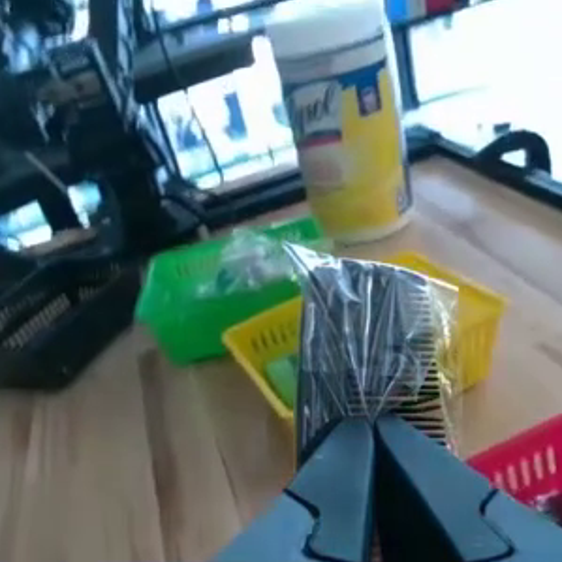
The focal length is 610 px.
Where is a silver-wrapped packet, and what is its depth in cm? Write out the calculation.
Pixel: (358, 344)
Endpoints: (300, 353), (454, 346)
Apparent size = √((454 - 300)² + (353 - 346)²) = 154 px
Actual size ≈ 2.8 cm
Depth = focal length · actual size / apparent size = 610 · 2.8 / 154 = 11.1 cm
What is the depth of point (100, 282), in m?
0.635
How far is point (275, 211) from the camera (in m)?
0.752
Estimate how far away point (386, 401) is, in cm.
10.5
